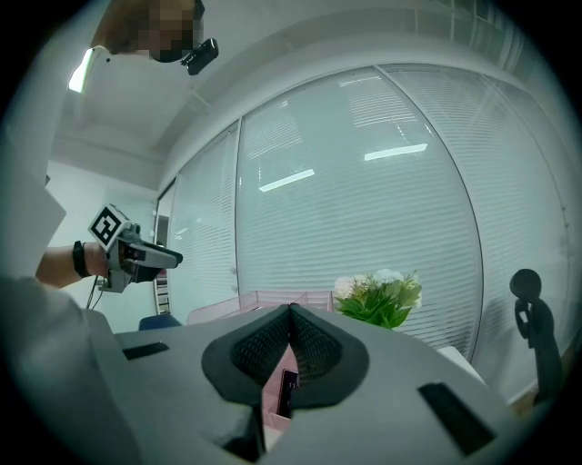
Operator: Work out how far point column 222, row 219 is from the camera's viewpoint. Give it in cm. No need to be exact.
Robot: about 81 centimetres
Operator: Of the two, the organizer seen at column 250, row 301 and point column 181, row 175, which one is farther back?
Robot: point column 181, row 175
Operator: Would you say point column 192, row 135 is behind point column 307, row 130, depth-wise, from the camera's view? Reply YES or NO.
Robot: YES
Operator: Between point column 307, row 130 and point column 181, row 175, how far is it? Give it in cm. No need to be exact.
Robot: about 160 centimetres
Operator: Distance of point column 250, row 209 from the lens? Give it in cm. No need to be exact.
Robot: about 70 centimetres
